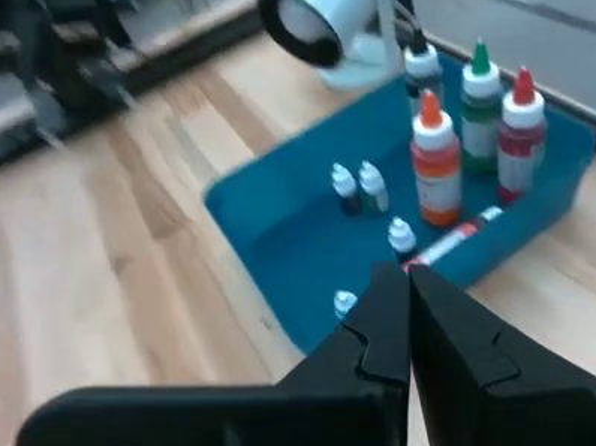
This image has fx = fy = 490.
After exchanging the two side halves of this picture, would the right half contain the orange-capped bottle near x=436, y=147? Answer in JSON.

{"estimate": "no"}

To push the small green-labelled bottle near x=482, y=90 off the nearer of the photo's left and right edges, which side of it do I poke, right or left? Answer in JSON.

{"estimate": "left"}

